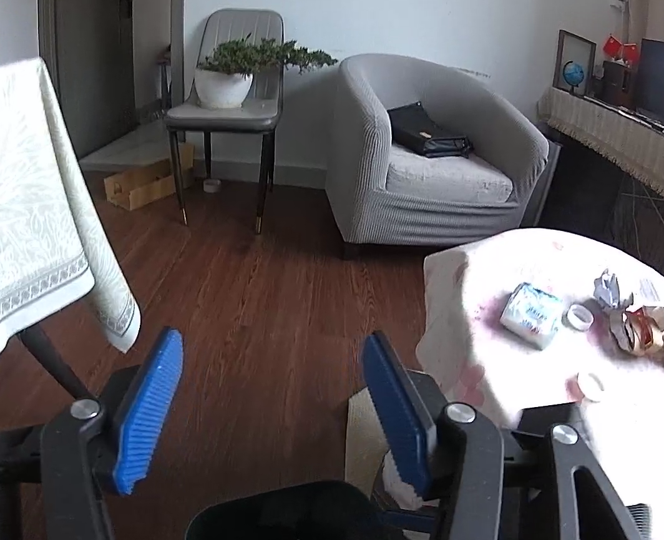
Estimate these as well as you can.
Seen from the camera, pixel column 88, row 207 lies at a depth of 40 cm.
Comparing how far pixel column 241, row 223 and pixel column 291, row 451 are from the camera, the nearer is pixel column 291, row 451.
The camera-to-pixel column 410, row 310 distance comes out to 114 cm.
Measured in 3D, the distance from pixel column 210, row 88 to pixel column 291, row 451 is 118 cm.
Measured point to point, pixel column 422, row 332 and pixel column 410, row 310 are 9 cm apart.
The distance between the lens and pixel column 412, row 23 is 138 cm.
